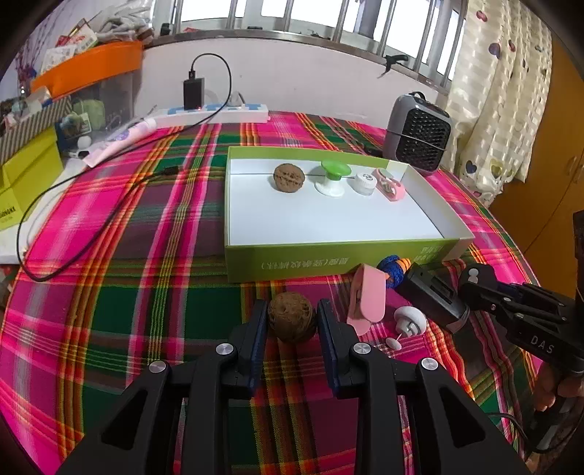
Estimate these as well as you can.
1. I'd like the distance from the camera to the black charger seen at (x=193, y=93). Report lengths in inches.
12.9 in
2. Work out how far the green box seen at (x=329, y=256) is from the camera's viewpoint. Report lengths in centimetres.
14.4 cm
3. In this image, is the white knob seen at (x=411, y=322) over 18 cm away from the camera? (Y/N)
N
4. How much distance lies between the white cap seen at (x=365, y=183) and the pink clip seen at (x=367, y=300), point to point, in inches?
6.2 in
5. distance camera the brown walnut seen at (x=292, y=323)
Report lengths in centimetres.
10.3 cm
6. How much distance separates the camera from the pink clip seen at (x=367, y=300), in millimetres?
129 mm
